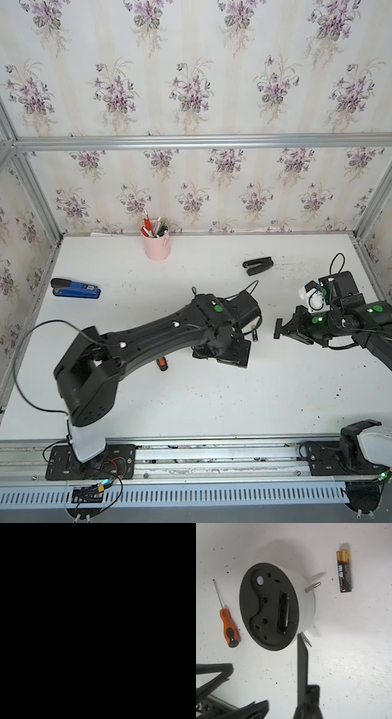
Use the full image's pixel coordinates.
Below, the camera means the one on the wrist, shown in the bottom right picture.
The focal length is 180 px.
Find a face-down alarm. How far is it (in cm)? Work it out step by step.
Pixel: (270, 606)
Opposite edges: (270, 650), (284, 567)
Apparent size = √((284 − 270)² + (650 − 567)²) = 84 px
True size ≈ 10.7 cm
Depth = focal length × true size / apparent size = 180 × 10.7 / 84 = 22.9 cm
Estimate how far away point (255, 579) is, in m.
0.244
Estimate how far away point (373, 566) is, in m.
0.211
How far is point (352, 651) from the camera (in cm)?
24.5
